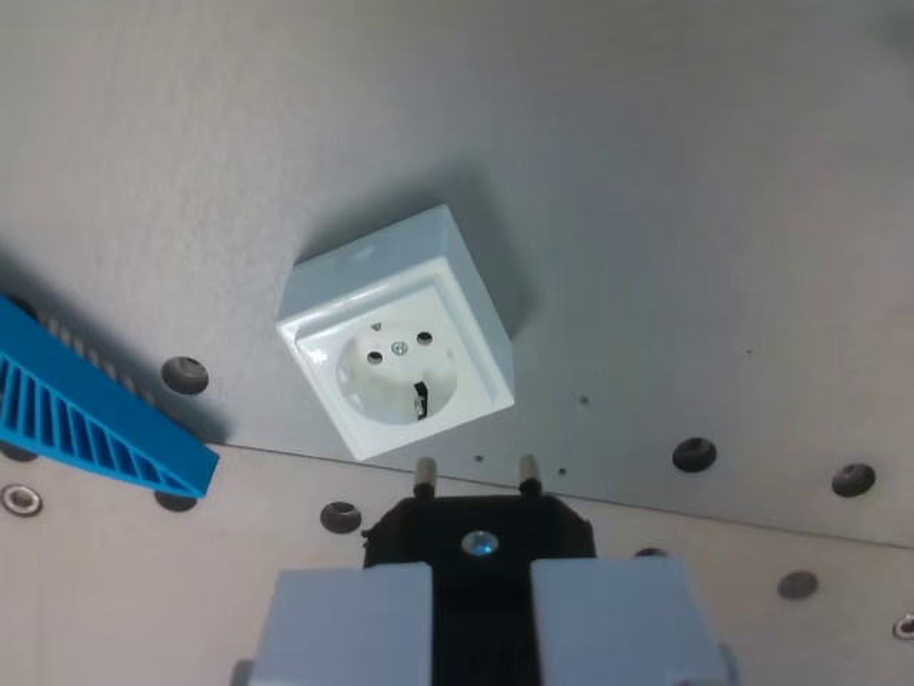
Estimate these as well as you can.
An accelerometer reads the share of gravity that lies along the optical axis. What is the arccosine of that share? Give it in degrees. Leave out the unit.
29
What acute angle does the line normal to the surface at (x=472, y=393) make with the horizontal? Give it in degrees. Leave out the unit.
86
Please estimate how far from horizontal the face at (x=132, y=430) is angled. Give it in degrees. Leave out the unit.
88
